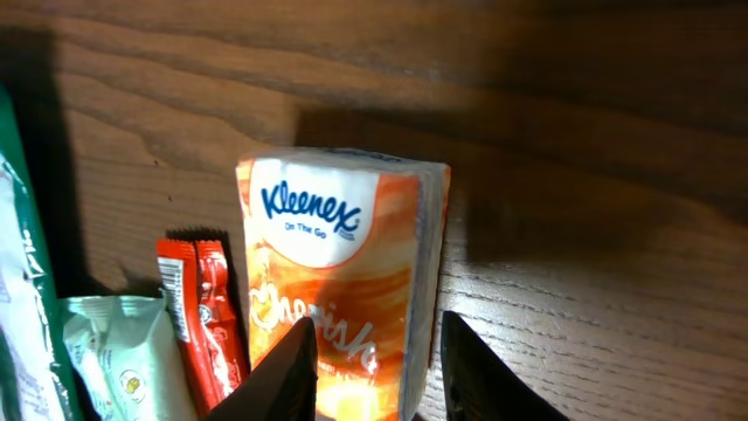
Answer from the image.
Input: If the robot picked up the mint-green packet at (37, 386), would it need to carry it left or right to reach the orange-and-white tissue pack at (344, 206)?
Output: Right
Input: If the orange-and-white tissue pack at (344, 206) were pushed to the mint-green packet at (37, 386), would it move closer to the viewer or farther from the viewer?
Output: Farther
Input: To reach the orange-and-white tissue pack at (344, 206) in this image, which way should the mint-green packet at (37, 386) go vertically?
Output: Up
